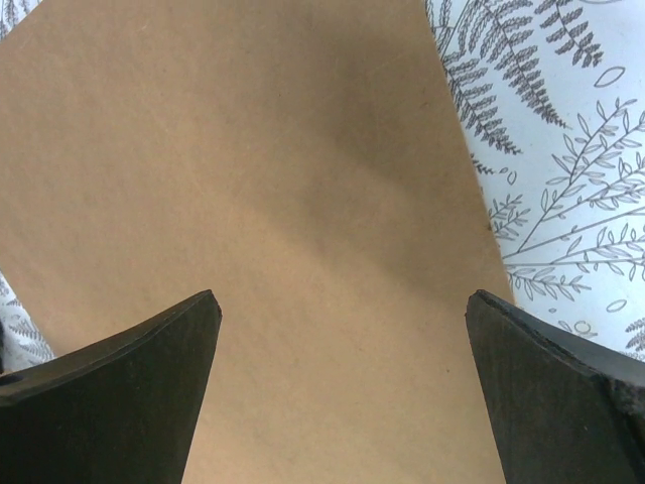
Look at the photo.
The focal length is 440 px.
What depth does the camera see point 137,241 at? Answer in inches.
Approx. 11.0 in.

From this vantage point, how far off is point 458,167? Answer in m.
Approx. 0.176 m.

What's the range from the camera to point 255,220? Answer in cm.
Approx. 23.1 cm.

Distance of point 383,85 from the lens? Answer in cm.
Approx. 17.6 cm.

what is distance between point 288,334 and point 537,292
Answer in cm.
Approx. 13.6 cm.

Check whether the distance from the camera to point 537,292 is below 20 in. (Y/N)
Y.

